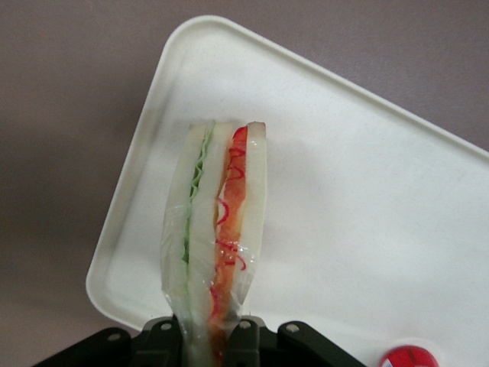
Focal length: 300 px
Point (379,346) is 0 millimeters above the table.
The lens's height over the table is 230 millimeters.
